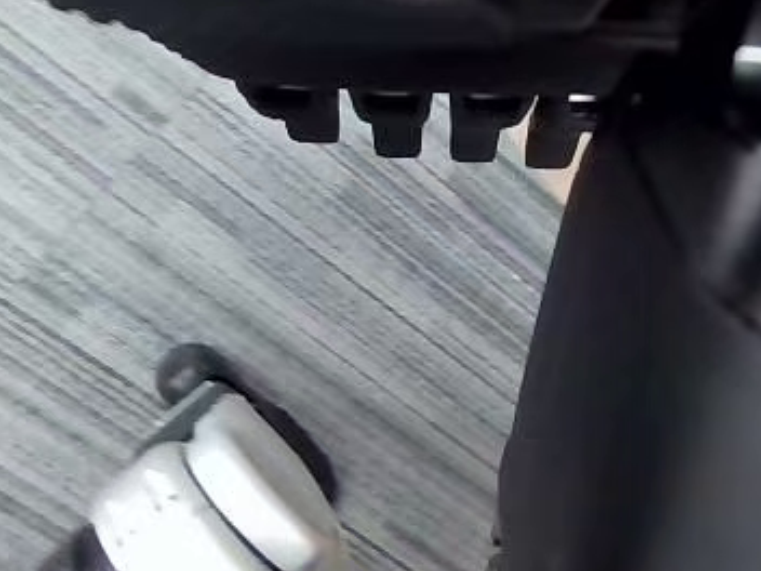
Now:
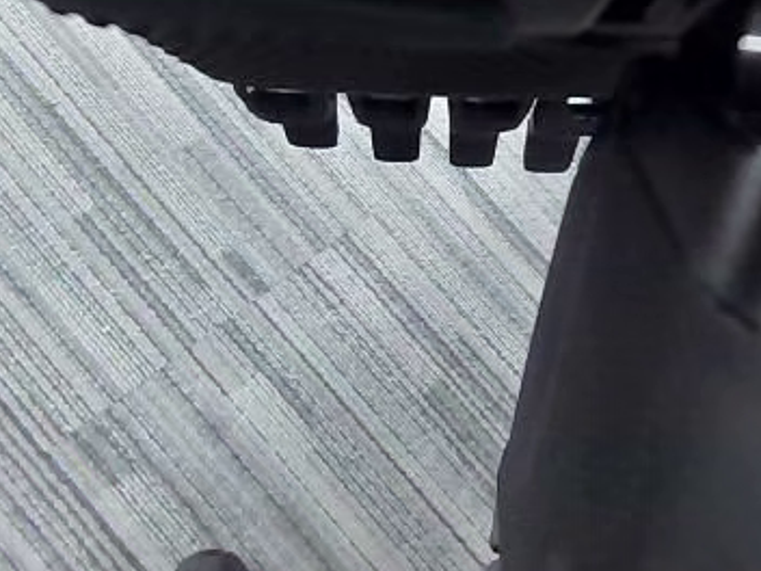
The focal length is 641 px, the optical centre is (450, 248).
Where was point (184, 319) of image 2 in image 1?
[92, 160]
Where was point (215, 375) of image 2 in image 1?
[138, 208]
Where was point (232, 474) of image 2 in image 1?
[178, 289]
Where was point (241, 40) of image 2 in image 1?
on the gripper
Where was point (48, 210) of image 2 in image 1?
out of view
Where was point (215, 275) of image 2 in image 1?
[112, 116]
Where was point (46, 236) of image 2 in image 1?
out of view
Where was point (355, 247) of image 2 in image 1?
hidden
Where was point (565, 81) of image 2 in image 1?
on the gripper
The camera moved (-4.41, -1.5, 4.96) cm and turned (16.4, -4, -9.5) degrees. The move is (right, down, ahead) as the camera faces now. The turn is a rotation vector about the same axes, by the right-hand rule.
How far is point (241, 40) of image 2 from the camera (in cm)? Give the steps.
In image 1: it moves with the camera, so can't triangulate
Depth ≈ 6.2 cm
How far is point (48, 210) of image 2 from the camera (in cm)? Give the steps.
In image 1: out of view, so can't triangulate
Depth ≈ 51.2 cm
